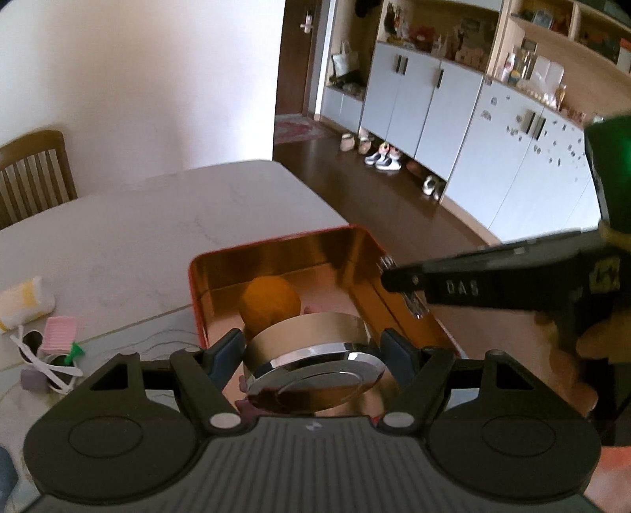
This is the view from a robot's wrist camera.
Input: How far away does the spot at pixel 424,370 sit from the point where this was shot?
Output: ~8.2 centimeters
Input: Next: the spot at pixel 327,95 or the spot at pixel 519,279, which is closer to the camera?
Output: the spot at pixel 519,279
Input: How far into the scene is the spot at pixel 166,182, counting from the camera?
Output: ~43.4 centimeters
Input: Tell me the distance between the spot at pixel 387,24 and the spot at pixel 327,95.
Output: ~101.4 centimeters
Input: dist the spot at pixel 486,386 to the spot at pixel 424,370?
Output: ~2.1 centimeters
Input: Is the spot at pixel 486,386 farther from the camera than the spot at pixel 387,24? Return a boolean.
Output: false
